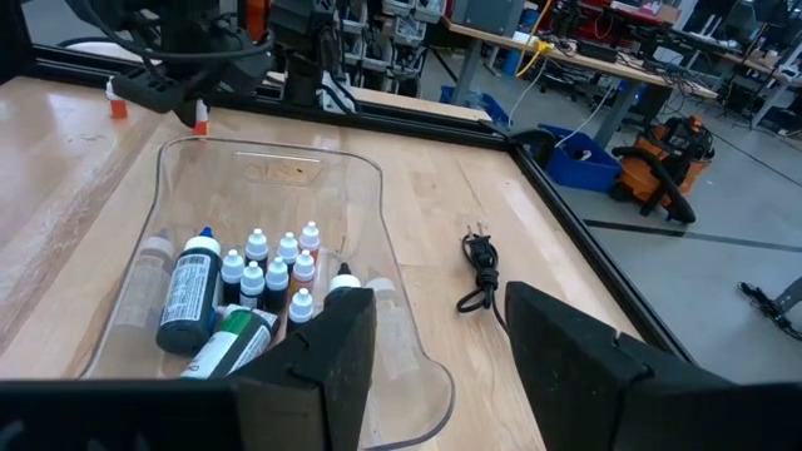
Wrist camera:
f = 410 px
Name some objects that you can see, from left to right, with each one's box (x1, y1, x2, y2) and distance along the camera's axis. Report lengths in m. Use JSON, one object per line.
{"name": "wooden workbench", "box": [0, 78, 635, 451], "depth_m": 0.388}
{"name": "clear plastic bin", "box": [83, 138, 455, 450], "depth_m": 0.439}
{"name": "small white-capped bottle", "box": [221, 249, 244, 304], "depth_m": 0.308}
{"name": "small white-capped bottle", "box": [239, 261, 264, 309], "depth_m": 0.305}
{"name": "small white-capped bottle", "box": [246, 228, 269, 272], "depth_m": 0.318}
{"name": "small white-capped bottle", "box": [264, 257, 289, 313], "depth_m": 0.316}
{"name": "small white-capped bottle", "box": [298, 222, 321, 262], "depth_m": 0.340}
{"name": "clear plastic bin", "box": [362, 29, 392, 71], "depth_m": 2.140}
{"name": "clear plastic bin", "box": [393, 16, 426, 46], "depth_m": 2.028}
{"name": "wooden workbench", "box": [441, 16, 717, 99], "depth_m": 2.366}
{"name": "black power cord", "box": [456, 224, 508, 333], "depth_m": 0.428}
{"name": "blue plastic bin", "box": [538, 124, 622, 193], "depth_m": 2.633}
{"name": "orange vacuum cleaner", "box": [609, 117, 714, 224], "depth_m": 2.529}
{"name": "black power cord", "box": [738, 282, 802, 341], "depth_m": 2.057}

